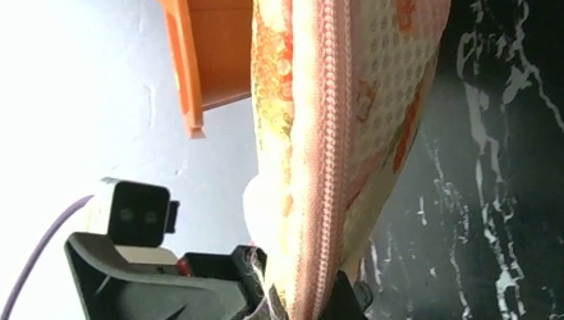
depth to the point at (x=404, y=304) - 14 inches
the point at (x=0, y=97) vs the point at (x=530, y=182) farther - the point at (x=0, y=97)
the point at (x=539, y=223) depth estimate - 8 inches
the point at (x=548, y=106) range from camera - 7 inches
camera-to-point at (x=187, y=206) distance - 31 inches
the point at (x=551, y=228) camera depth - 8 inches
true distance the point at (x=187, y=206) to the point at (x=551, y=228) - 25 inches
